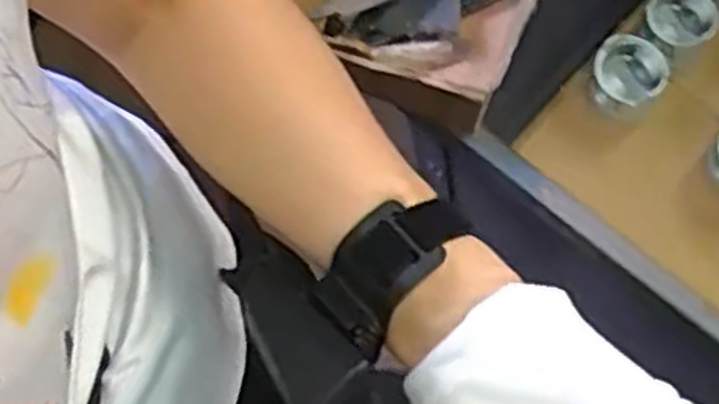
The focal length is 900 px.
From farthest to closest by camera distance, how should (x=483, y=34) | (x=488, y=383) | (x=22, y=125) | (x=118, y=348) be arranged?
1. (x=483, y=34)
2. (x=118, y=348)
3. (x=488, y=383)
4. (x=22, y=125)

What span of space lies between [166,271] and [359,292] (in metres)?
0.105

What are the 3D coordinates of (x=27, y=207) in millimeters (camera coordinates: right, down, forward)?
(-98, 1, 283)

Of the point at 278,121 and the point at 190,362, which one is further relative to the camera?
the point at 190,362

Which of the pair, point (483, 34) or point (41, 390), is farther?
point (483, 34)

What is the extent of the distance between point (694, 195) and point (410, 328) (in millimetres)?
826

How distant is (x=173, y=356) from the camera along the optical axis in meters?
0.421

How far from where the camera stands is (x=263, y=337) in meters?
0.376

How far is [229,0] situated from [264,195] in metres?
0.083

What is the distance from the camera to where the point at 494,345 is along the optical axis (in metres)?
0.356

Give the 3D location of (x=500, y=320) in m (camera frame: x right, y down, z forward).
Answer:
(0.057, 0.047, 0.360)

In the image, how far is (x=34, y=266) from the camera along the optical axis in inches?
11.39

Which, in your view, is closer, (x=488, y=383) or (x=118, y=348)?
(x=488, y=383)

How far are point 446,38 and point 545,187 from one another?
0.137 metres

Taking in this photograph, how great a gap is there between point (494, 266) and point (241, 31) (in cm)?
14.3

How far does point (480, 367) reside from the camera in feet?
1.160

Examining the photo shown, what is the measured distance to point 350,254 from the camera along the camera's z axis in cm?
37.0

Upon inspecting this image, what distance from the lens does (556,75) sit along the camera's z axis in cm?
116.1

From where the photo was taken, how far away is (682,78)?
111.3cm

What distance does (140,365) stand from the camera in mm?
404

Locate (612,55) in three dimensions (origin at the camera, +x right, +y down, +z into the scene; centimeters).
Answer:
(31.9, -18.5, 110.5)

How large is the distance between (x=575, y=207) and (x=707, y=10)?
0.563m

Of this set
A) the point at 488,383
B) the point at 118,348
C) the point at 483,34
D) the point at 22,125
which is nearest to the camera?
the point at 22,125
